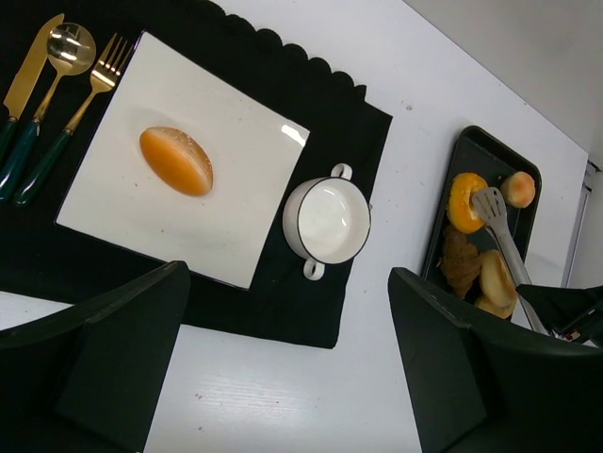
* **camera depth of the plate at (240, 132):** 432 mm
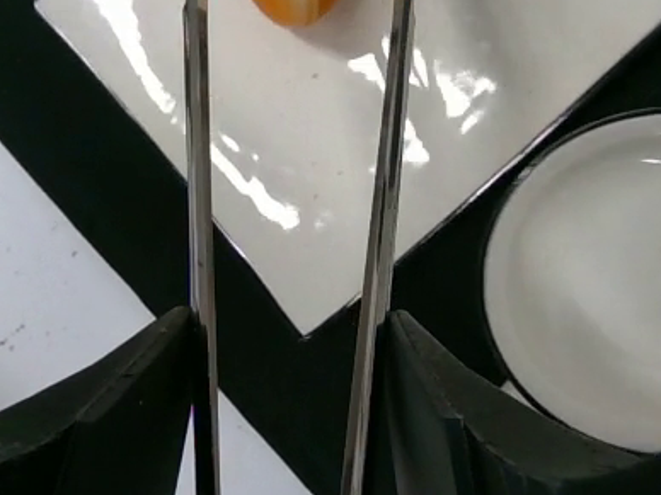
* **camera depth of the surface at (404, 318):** 137 mm
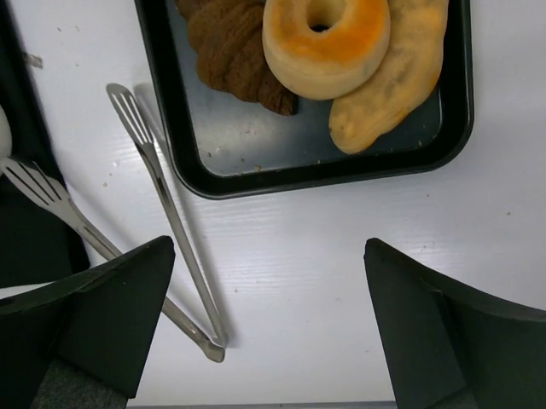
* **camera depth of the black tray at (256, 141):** 291 mm
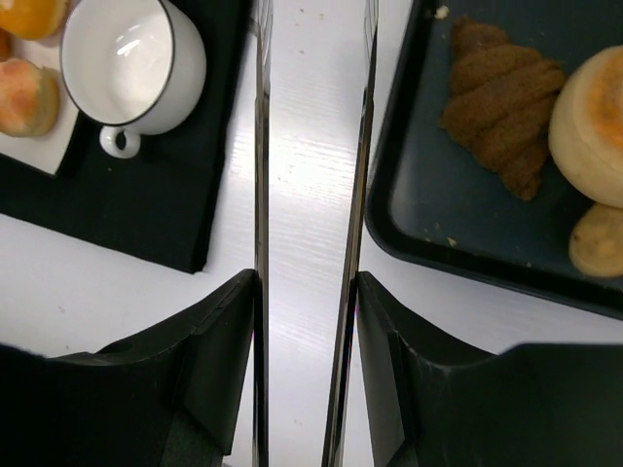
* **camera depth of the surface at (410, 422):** 62 mm
